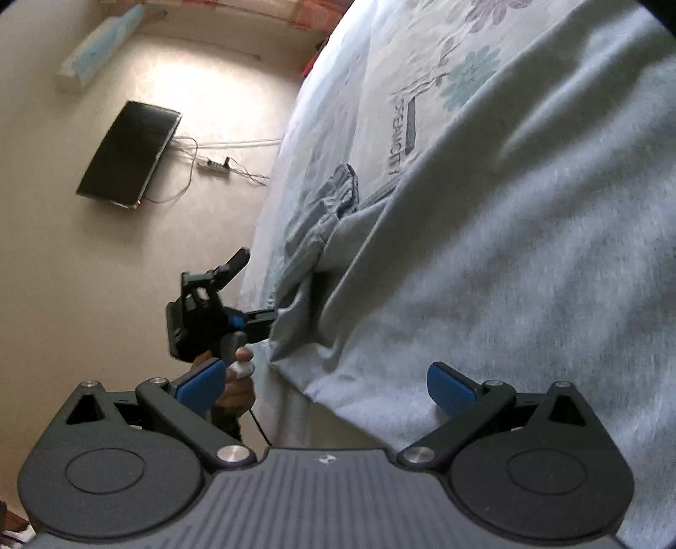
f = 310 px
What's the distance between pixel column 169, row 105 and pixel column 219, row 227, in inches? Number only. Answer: 39
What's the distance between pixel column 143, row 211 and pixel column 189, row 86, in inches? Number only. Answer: 40
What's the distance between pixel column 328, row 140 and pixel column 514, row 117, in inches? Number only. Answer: 17
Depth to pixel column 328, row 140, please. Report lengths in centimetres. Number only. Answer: 51
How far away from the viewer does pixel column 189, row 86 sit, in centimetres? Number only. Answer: 171
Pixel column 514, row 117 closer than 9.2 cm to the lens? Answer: no
